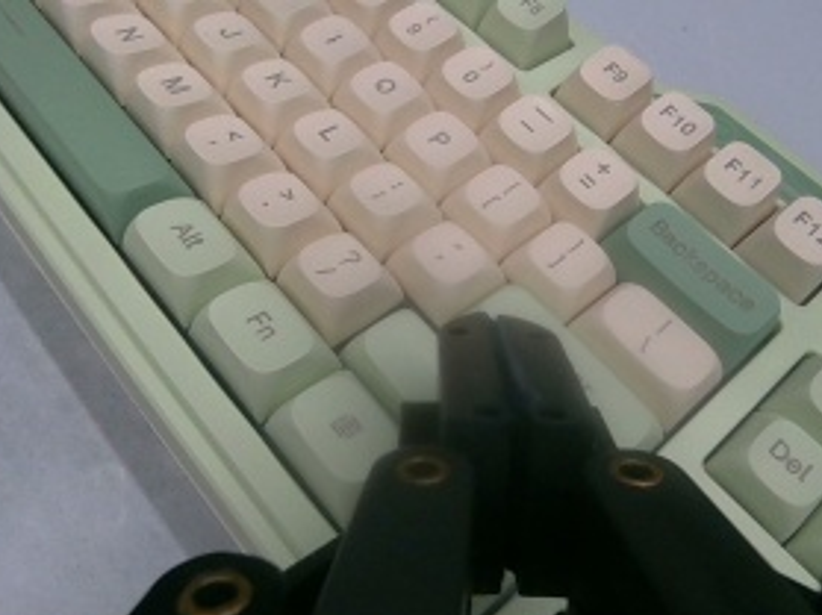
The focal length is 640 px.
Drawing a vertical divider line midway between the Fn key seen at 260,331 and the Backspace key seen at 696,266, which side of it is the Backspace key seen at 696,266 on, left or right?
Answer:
right
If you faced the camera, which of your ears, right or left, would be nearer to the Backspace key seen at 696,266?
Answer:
left
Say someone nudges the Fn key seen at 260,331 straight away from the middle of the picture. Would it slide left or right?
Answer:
left
